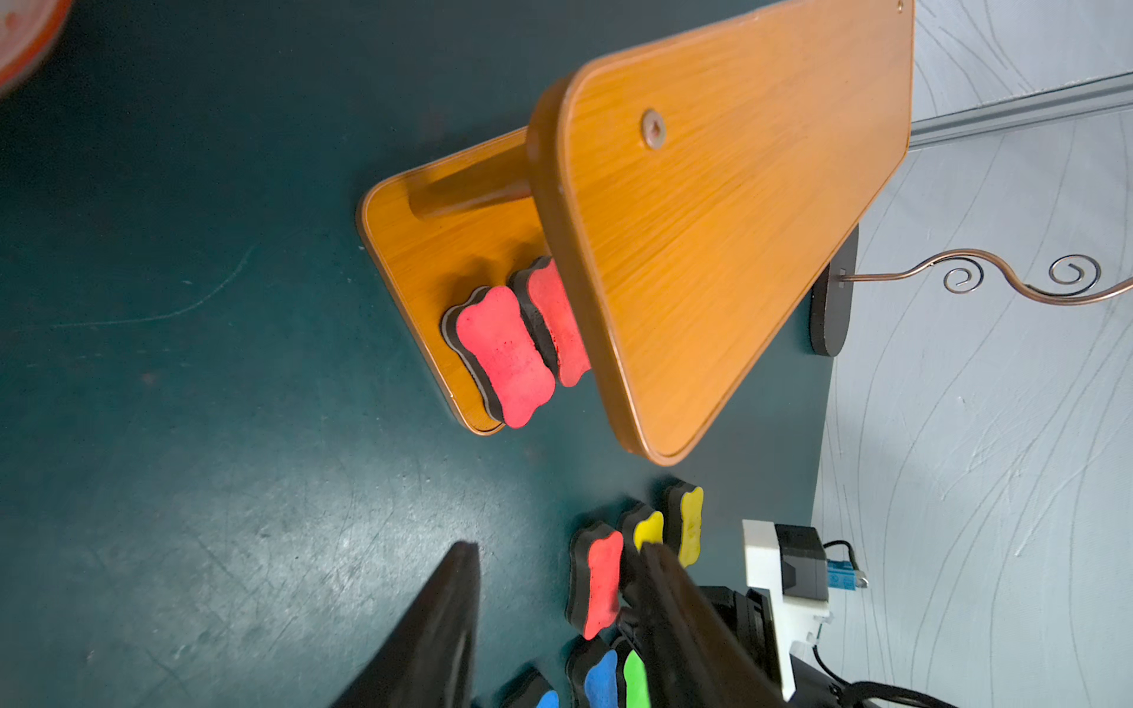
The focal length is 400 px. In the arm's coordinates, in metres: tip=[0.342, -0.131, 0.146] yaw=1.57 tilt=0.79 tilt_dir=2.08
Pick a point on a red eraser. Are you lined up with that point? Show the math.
Red eraser: pixel (481, 325)
Going straight down, the gripper lands at: (381, 429)
Offset right in the image ≈ 0.041 m
Offset up in the image ≈ 0.047 m
Image right, in the arm's axes = (cos(yaw), sin(yaw)) = (cos(1.57), sin(1.57)) = (0.001, 1.000)
Image up, in the arm's axes = (-sin(yaw), cos(yaw)) = (-1.000, 0.001)
Move = offset right × image right + offset up × image up = 0.041 × (0.001, 1.000) + 0.047 × (-1.000, 0.001) = (-0.047, 0.041) m
New position = tip + move = (0.342, -0.131) + (-0.047, 0.041) = (0.295, -0.090) m
Distance to move = √((-0.047)² + 0.041²) = 0.062 m
Lined up (within 0.02 m)? 0.062 ≥ 0.02, so no
